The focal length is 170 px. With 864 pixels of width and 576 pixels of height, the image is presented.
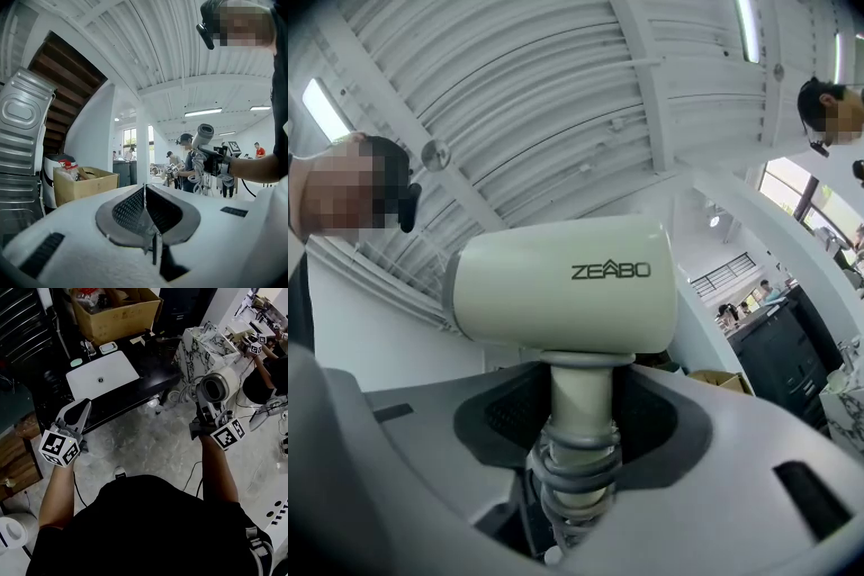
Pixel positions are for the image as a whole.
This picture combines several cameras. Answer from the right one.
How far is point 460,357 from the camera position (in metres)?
2.20

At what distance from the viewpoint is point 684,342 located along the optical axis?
1312mm

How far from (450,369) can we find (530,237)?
280.0cm

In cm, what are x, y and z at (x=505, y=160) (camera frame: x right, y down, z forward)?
(-59.0, -103.6, 113.8)

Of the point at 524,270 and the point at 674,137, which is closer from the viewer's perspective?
the point at 524,270

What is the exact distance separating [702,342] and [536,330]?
48.45 inches

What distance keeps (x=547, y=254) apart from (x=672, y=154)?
72.66 inches

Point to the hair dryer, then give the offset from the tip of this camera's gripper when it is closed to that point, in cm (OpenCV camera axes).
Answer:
(566, 291), offset (-0.4, -4.8, -4.1)

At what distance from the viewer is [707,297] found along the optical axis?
5.94 meters

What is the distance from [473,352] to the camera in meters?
2.45

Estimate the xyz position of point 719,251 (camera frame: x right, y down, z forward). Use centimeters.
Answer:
(643.3, -161.7, 605.9)

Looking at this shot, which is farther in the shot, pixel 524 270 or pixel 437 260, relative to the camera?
pixel 437 260

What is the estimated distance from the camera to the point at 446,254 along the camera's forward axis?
1657 millimetres

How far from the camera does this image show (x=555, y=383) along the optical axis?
0.270ft

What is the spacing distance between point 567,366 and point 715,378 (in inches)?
47.32

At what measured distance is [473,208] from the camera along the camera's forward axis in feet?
4.00

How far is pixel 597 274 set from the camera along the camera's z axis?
6.7cm

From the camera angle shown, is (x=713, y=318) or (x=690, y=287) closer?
(x=713, y=318)
